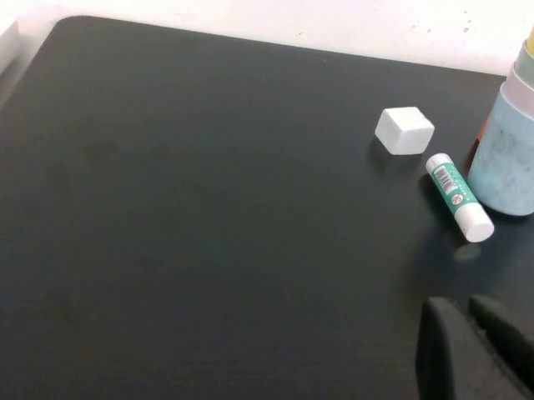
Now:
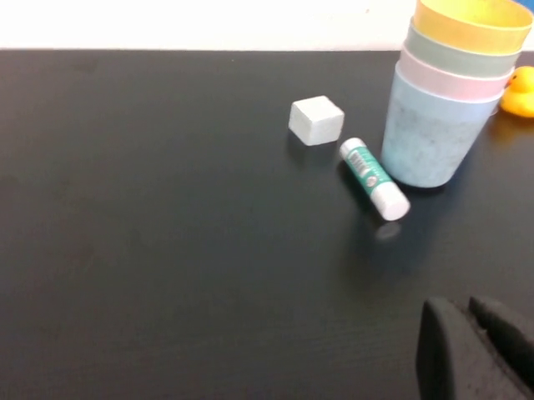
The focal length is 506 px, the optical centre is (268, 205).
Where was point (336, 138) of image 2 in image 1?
[422, 151]
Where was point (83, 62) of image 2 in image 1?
[184, 45]
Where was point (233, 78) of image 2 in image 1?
[324, 78]
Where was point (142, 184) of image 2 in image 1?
[228, 169]
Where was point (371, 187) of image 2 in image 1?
[456, 206]
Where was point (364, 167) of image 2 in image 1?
[450, 184]
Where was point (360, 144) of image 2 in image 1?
[447, 160]
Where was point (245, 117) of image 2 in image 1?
[333, 117]
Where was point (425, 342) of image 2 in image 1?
on the gripper
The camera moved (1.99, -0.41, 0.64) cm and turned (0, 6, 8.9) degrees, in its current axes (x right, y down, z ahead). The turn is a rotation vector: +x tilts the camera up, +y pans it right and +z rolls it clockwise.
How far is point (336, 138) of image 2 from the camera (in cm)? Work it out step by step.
Same point in image 1: (422, 151)
Lens distortion: small
Corrected for the turn = (422, 151) rotated by (0, -6, -8.9) degrees = (356, 134)
Parallax in x = 356 - 336 = 20 px
Pixels from centre = 356 - 268 = 88 px
Depth = (focal length * move right - pixels from centre * move ahead) / parallax = (506 * 1.99 - 88 * 0.64) / 20 = (1006.94 - 56.32) / 20 = 950.62 / 20 = 47.5 cm
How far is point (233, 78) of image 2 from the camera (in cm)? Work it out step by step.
Same point in image 1: (324, 78)
Lens distortion: small
Corrected for the turn = (324, 78) rotated by (0, -6, -8.9) degrees = (251, 76)
Parallax in x = 251 - 233 = 18 px
Pixels from centre = 251 - 268 = -17 px
Depth = (focal length * move right - pixels from centre * move ahead) / parallax = (506 * 1.99 - (-17) * 0.64) / 18 = (1006.94 - (-10.88)) / 18 = 1017.82 / 18 = 56.5 cm
